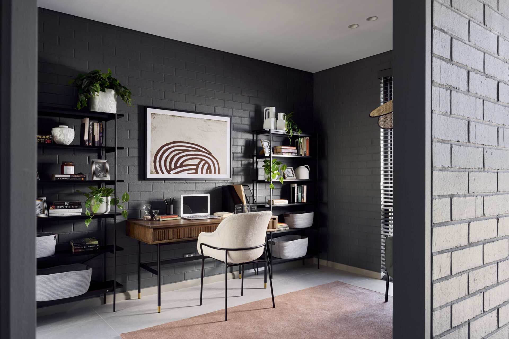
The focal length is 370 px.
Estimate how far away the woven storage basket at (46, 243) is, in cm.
302.3
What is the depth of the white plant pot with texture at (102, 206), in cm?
334.6
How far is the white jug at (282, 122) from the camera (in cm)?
464.5
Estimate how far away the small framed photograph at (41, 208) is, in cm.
306.6
